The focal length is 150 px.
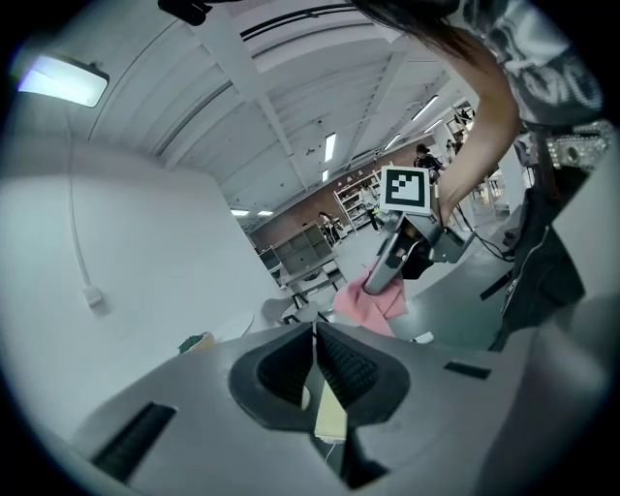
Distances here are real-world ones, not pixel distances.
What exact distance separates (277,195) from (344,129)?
9.496 ft

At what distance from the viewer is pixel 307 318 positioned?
154.1 cm

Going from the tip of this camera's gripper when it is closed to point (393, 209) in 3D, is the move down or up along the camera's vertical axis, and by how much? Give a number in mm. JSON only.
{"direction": "up", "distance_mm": 106}

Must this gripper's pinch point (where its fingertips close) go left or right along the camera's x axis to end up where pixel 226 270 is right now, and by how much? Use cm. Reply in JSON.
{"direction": "left", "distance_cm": 93.5}

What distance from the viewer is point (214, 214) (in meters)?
1.68

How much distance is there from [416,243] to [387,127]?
5.56 m

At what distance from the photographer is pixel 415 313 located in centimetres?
100.0

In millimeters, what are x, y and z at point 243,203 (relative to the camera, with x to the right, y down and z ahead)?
(-2006, -1367, 3944)

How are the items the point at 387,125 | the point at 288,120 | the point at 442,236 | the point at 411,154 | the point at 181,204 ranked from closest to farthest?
the point at 442,236
the point at 181,204
the point at 288,120
the point at 387,125
the point at 411,154

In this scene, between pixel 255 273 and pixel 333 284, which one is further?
pixel 333 284

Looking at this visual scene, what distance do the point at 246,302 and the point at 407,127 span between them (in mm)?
6540

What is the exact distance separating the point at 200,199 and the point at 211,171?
812 mm

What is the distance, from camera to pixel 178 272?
0.91m

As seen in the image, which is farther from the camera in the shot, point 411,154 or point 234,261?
point 411,154

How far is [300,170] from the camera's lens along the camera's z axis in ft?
12.59

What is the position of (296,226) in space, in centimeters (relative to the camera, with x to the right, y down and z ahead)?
(-54.5, -86.9, 514.9)

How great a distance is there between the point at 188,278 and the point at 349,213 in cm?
496.3

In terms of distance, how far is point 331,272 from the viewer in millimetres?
2280

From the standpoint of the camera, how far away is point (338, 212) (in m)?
4.97

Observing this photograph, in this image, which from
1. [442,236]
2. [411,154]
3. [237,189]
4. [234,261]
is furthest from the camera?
[411,154]

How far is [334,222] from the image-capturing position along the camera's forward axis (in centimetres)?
501.5

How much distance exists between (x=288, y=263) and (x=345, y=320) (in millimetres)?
1353

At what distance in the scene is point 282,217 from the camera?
5155 mm

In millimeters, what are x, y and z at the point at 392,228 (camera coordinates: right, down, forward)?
(112, -31, 187)

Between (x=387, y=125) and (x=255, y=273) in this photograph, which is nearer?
(x=255, y=273)

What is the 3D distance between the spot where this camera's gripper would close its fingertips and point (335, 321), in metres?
2.05

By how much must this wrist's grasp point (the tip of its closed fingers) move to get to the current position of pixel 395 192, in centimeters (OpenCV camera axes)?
(10.1, -13.0, 5.9)
